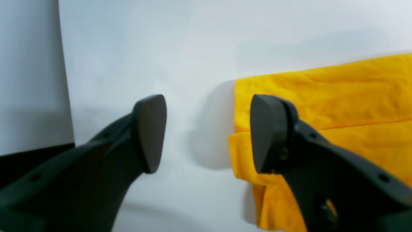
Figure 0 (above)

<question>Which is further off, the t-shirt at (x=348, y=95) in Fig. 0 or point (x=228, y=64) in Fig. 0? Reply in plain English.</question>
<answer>It would be point (x=228, y=64) in Fig. 0.</answer>
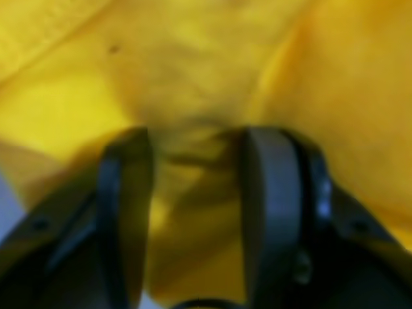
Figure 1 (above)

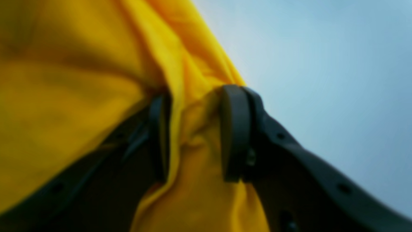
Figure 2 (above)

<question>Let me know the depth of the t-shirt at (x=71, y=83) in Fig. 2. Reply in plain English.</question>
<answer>Roughly 11.9 cm from the viewpoint.</answer>
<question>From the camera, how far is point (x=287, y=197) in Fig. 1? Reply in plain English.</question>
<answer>Maybe 8.4 cm.</answer>
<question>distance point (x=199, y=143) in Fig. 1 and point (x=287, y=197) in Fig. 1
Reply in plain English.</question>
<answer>Approximately 3.6 cm.</answer>
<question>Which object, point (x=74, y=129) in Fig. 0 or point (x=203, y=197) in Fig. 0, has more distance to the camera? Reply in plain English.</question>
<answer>The more distant is point (x=74, y=129) in Fig. 0.</answer>
